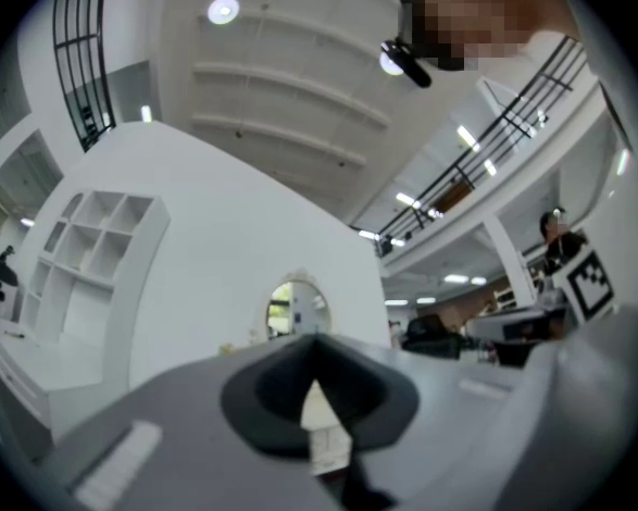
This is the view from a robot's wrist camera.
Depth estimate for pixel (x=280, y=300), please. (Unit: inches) roughly 42 in
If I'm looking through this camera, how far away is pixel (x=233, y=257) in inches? roughly 42 in
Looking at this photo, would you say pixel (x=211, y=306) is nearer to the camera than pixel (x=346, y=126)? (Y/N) Y
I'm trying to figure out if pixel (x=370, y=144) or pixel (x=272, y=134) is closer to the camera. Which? pixel (x=272, y=134)
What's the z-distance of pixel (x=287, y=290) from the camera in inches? roughly 44 in
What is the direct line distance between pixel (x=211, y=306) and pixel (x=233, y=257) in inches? roughly 14 in
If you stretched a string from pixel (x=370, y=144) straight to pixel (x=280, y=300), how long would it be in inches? roughly 212 in
